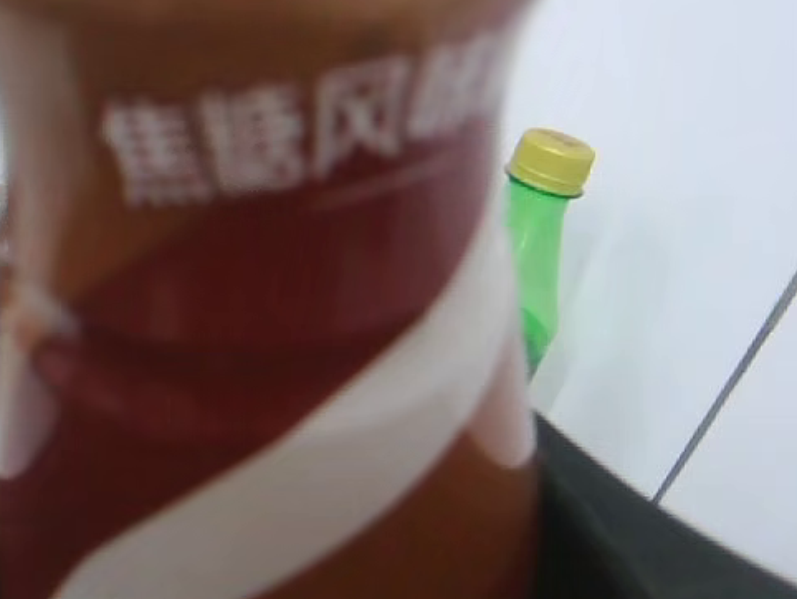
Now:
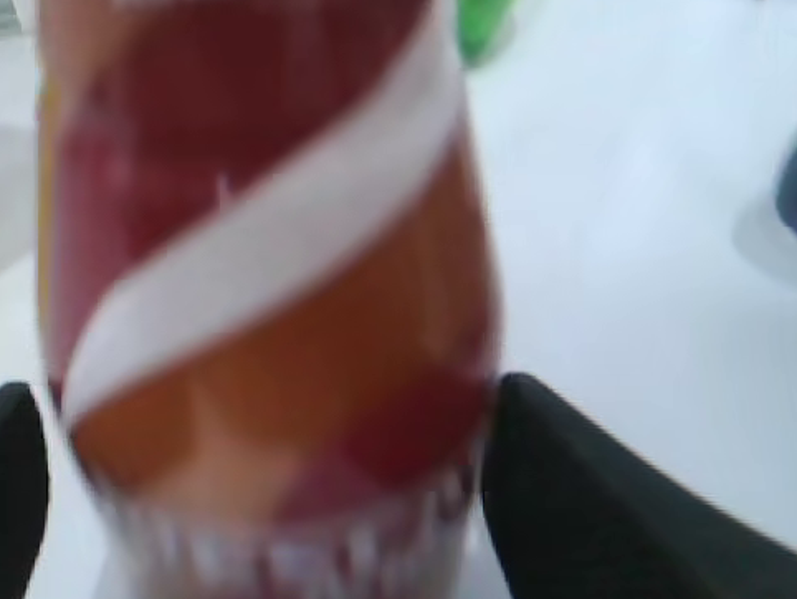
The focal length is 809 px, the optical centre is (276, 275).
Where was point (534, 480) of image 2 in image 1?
on the gripper
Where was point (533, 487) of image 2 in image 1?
on the gripper
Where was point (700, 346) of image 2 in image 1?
out of view
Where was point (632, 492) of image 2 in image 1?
on the gripper
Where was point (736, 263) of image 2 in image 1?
out of view
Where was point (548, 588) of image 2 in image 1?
on the gripper
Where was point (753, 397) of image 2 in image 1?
out of view
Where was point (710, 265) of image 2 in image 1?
out of view
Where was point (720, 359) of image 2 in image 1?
out of view
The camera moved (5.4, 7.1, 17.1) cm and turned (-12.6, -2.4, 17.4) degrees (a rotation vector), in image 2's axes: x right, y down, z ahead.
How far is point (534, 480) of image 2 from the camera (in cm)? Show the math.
Match in image 1: it moves with the camera, so can't triangulate
Depth ≈ 10.1 cm
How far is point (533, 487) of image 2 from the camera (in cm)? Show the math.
Match in image 1: it moves with the camera, so can't triangulate
Depth ≈ 10.2 cm
